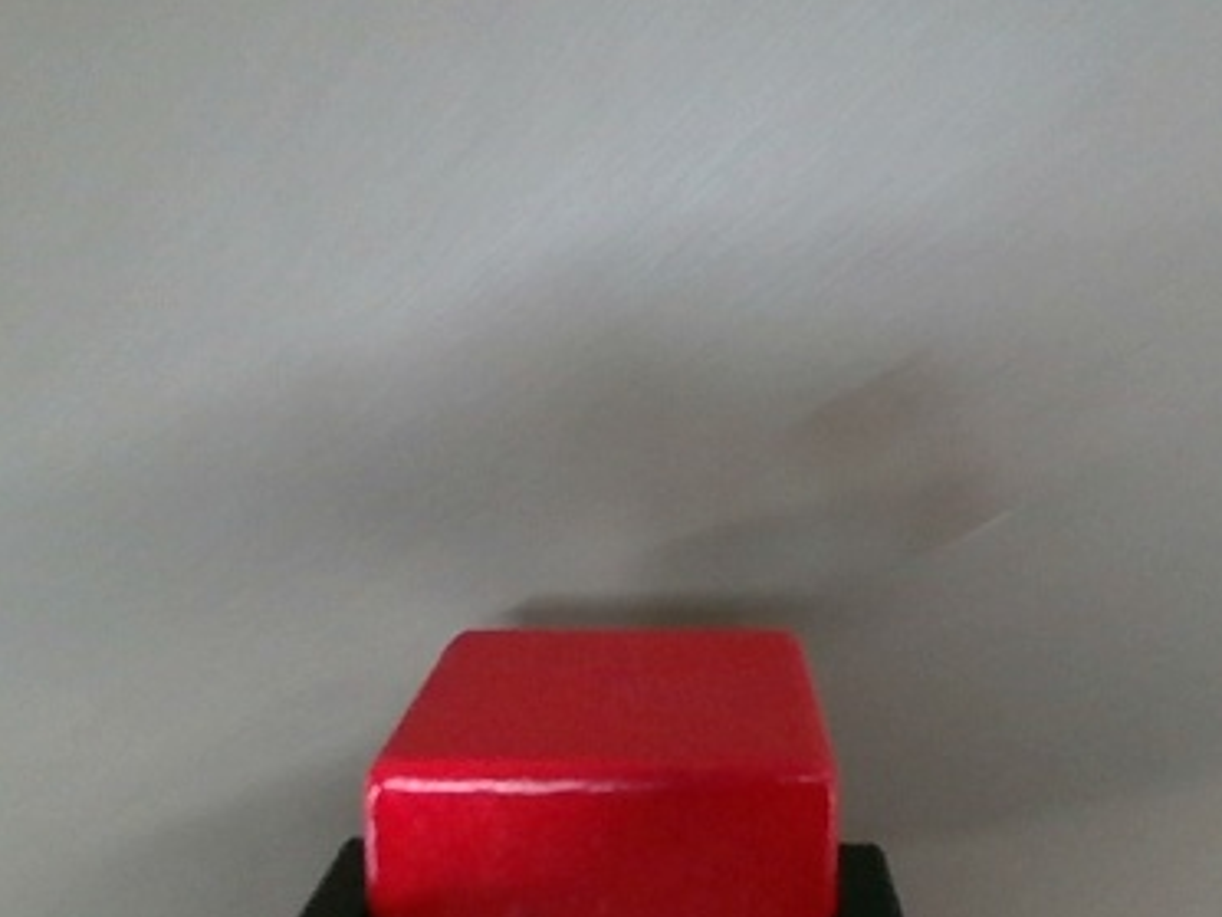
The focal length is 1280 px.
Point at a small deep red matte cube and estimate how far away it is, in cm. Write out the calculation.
Location: (596, 806)
Opposite edges: (372, 907), (832, 907)
Size in the image = 832 - 372 = 460 px
Physical size ≈ 4.9 cm
Depth = focal length · physical size / size in the image = 1280 · 4.9 / 460 = 13.6 cm
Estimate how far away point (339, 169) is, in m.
0.20
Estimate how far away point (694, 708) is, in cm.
15.3
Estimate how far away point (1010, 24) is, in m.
0.20
